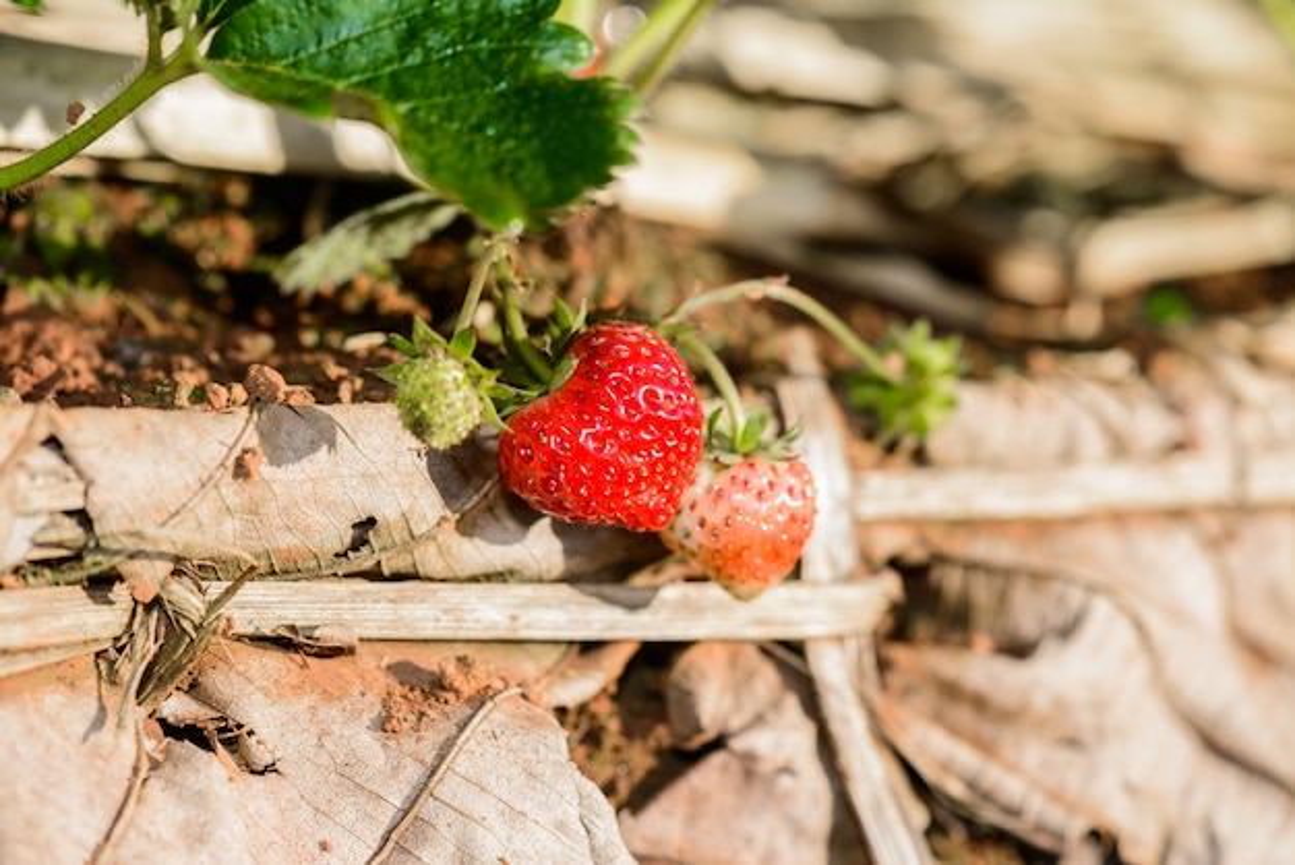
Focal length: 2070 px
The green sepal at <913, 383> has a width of 0.6in.
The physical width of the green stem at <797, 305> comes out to 0.1in.
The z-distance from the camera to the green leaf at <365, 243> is 12.8in.
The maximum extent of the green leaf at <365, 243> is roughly 1.2in.
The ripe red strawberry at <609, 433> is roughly 1.1in across.
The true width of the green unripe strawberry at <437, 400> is 0.5in.
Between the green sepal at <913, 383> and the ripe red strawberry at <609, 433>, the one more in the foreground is the ripe red strawberry.
